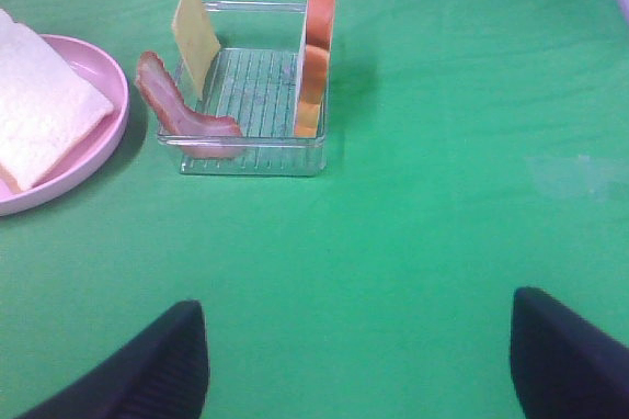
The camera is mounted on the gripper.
Is the white bread slice at column 52, row 108 rightward of where the gripper currently is?
1. Yes
2. No
Answer: 2. No
how far is the hand from the bacon strip at column 157, row 88 at the finger tips
1. 35.9 centimetres
2. 5.8 centimetres
3. 19.6 centimetres
4. 10.7 centimetres
Answer: 1. 35.9 centimetres
What's the remaining forward stroke to the white bread slice at column 52, row 108?
1. 37.2 centimetres
2. 21.1 centimetres
Answer: 1. 37.2 centimetres
